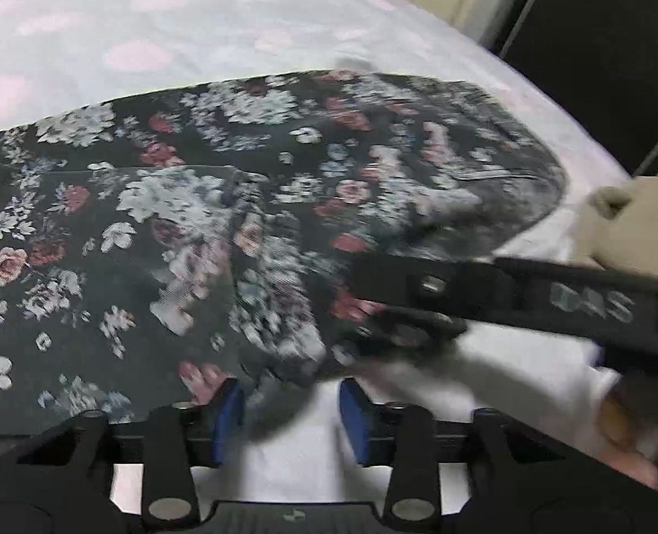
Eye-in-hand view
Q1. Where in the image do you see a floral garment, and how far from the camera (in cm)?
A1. (190, 230), 18.3cm

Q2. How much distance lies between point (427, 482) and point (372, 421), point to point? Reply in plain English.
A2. I'd say 3.3cm.

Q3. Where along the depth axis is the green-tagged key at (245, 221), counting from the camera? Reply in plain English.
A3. I don't see any green-tagged key in this image.

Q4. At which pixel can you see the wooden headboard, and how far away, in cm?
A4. I don't see the wooden headboard anywhere in the frame.

